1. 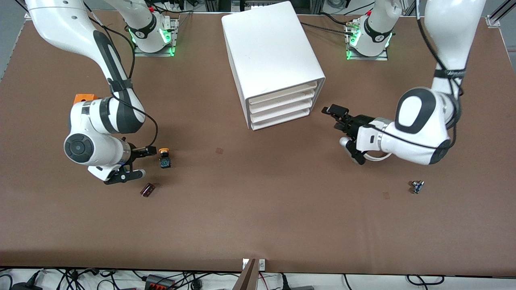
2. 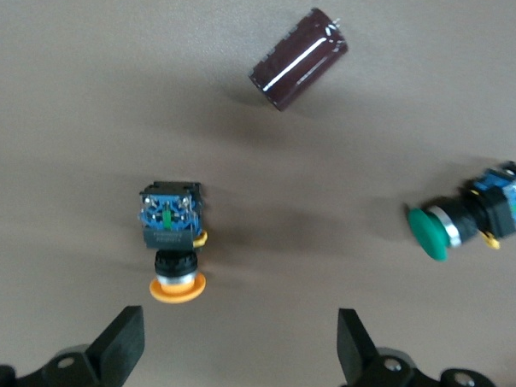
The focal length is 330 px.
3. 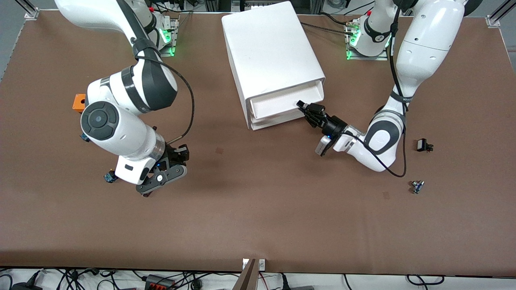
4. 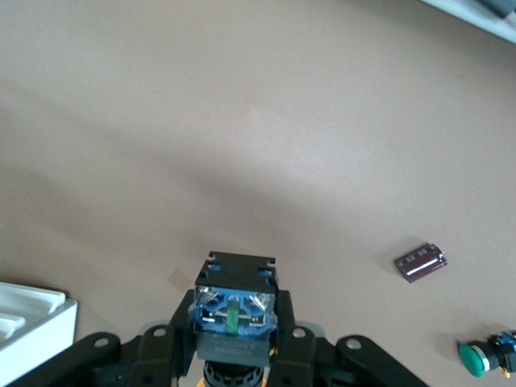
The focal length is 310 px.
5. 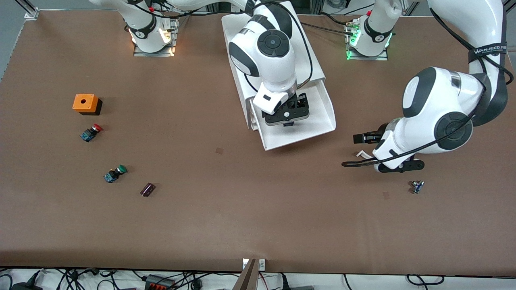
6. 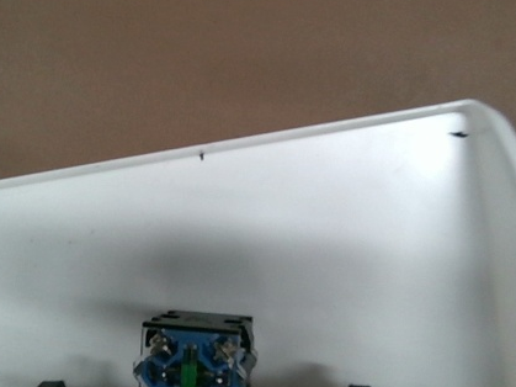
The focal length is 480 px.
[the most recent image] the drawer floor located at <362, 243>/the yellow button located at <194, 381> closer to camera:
the yellow button
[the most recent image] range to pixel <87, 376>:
19.1 cm
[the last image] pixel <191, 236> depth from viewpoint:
18.1 cm
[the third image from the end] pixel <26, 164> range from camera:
43.2 cm
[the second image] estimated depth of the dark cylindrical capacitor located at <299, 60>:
17.8 cm
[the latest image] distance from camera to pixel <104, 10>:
39.6 cm
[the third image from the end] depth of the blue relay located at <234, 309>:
13.7 cm
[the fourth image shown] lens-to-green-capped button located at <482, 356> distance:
38.6 cm
